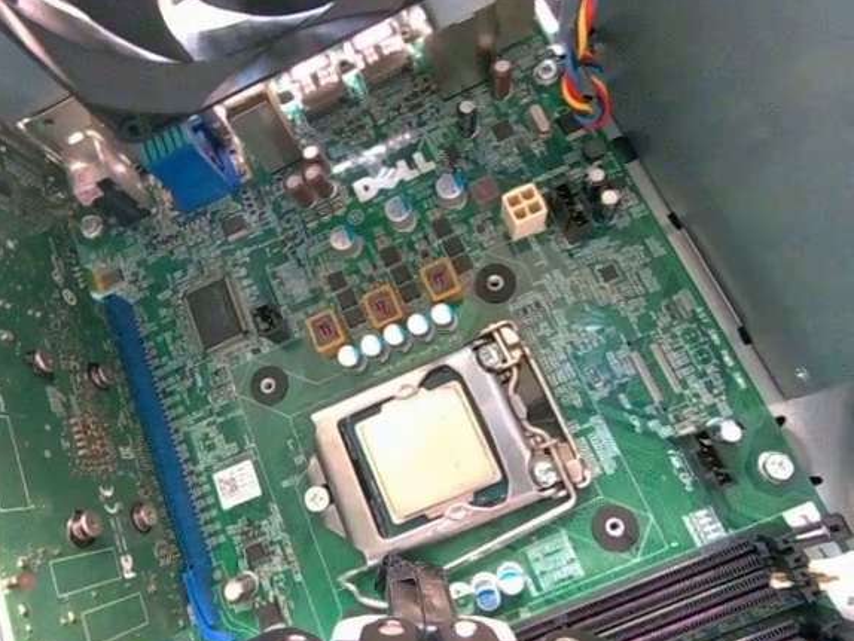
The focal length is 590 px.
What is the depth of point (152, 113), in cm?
14.0
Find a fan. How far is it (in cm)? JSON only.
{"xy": [148, 61], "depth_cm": 13.3}
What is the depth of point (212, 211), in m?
0.199
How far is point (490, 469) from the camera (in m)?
0.160
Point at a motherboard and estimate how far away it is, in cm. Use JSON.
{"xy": [442, 348], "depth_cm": 17.4}
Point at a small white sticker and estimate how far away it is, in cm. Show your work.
Pixel: (237, 482)
Edges: (218, 492), (256, 476)
Apparent span = sqrt((256 - 218)**2 + (492 - 476)**2) = 41 px
Physical span ~ 1.3 cm
Depth = focal length * physical span / apparent span = 590 * 1.3 / 41 = 18.7 cm
